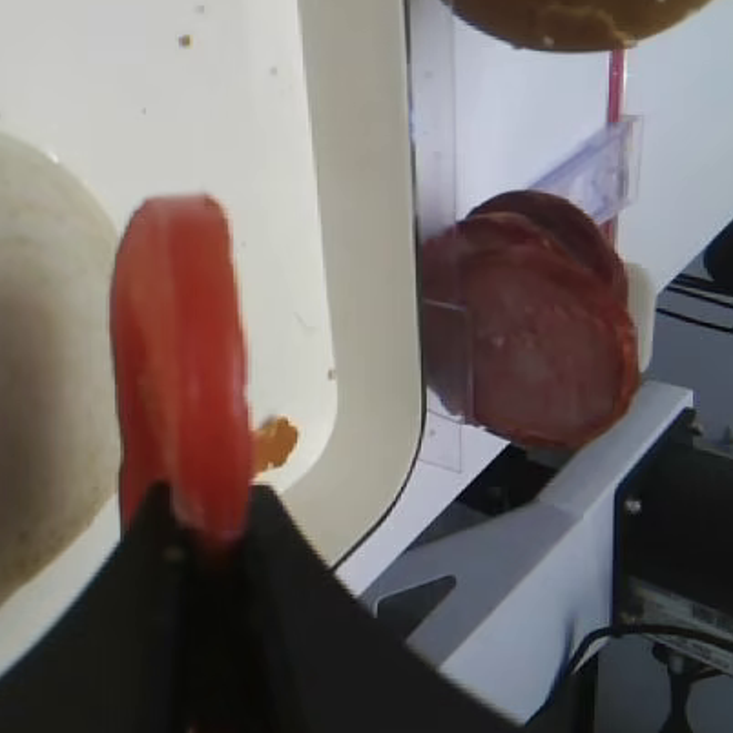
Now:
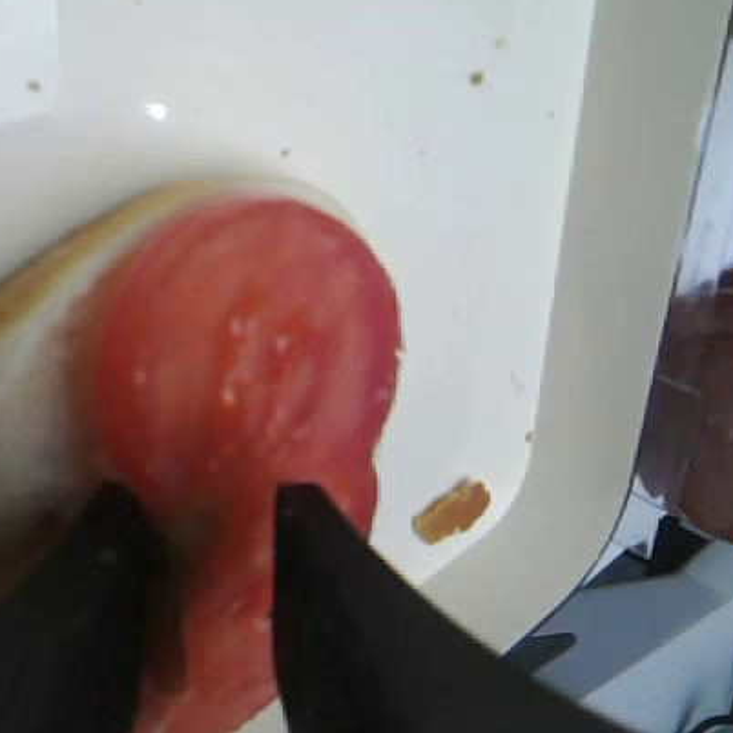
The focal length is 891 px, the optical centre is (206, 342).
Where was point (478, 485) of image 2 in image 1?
[283, 422]
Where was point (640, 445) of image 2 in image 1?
[425, 369]
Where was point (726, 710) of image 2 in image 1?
[606, 622]
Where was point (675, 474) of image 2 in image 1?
[464, 389]
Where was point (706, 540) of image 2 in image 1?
[548, 467]
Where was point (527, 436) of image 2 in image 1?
[329, 374]
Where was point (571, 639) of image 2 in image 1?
[452, 581]
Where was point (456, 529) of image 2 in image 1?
[270, 465]
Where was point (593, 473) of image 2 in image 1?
[391, 398]
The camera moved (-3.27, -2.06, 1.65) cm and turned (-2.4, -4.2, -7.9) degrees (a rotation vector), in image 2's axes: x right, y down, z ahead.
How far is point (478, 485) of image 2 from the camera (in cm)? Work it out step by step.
Same point in image 1: (283, 422)
Lens distortion: small
Without the rotation = (283, 422) rotated by (2.4, 4.2, 7.9) degrees = (340, 400)
Shift in x = 340 - 478 = -138 px
Pixels from centre = 340 - 206 = 134 px
Depth = (focal length · move right - pixels from centre · move ahead) / shift = (891 · (-3.27) - 134 · 1.65) / (-138) = (-2913.57 - 221.1) / (-138) = -3134.67 / (-138) = 22.7 cm
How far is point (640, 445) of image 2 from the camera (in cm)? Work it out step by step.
Same point in image 1: (425, 369)
Lens distortion: small
Without the rotation = (425, 369) rotated by (2.4, 4.2, 7.9) degrees = (492, 367)
Shift in x = 492 - 640 = -148 px
Pixels from centre = 492 - 206 = 286 px
Depth = (focal length · move right - pixels from centre · move ahead) / shift = (891 · (-3.27) - 286 · 1.65) / (-148) = (-2913.57 - 471.9) / (-148) = -3385.47 / (-148) = 22.9 cm
